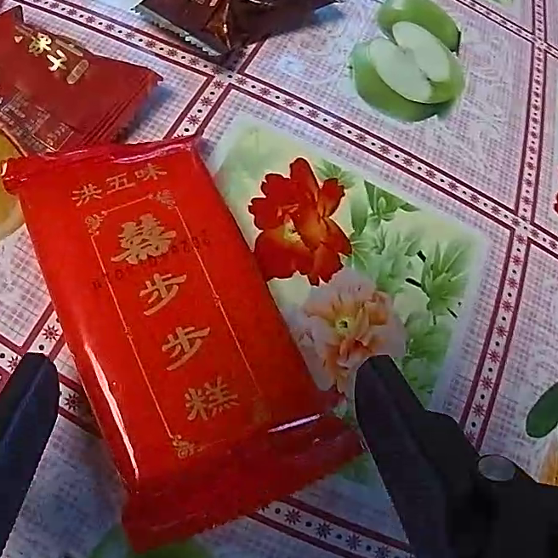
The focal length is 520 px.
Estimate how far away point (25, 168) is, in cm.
14.5
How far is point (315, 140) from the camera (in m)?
0.175
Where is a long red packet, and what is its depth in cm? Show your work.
Position in the image: (180, 317)
Opposite edges: (73, 357), (269, 289)
Size in pixels = sqrt((269 - 73)^2 + (357 - 289)^2) = 207 px
True size ≈ 5.4 cm
Distance = focal length * true size / size in pixels = 520 * 5.4 / 207 = 13.6 cm
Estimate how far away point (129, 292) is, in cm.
13.1
